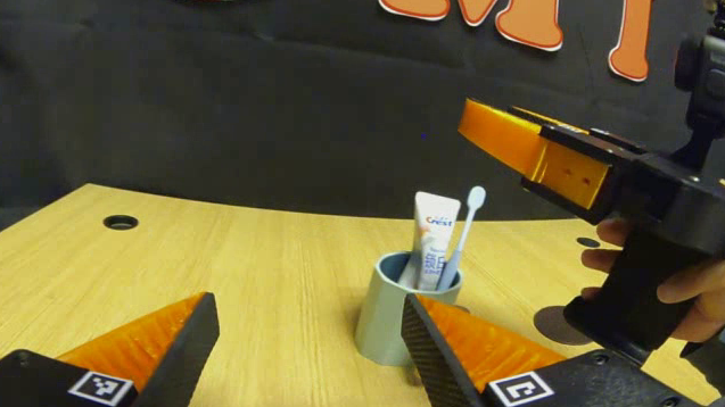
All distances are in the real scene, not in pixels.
### Could you work out the distance between the spot at pixel (x=268, y=276) and the spot at pixel (x=35, y=99)? Tell me briefly.
542 millimetres or so.

### Tell me if the spot at pixel (x=238, y=165) is farther away than the spot at pixel (x=268, y=276).
Yep

### How far does the spot at pixel (x=409, y=163) lie from the point of view of this shot? Tell me briefly.
Roughly 661 millimetres from the viewpoint.

